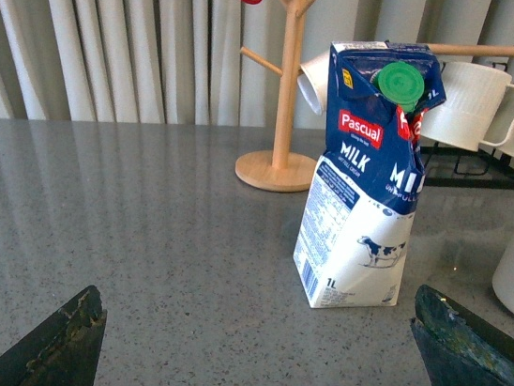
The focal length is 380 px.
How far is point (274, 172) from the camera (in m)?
0.523
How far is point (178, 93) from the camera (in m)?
0.710
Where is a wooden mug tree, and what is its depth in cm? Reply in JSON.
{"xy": [278, 169], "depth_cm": 52.9}
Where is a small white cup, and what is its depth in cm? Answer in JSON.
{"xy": [459, 122], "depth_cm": 46.4}
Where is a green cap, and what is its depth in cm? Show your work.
Position in the image: (399, 80)
Opposite edges: (382, 68), (419, 97)
Apparent size = sqrt((419 - 382)**2 + (97 - 68)**2) = 47 px
Physical size ~ 2.9 cm
Distance from the camera = focal length * physical size / apparent size = 380 * 2.9 / 47 = 23.4 cm
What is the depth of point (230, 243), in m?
0.388
